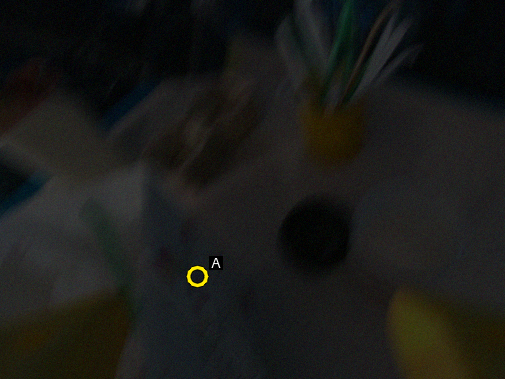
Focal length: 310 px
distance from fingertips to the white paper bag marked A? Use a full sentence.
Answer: The distance separating the white paper bag marked A from the fingertips is 136 mm.
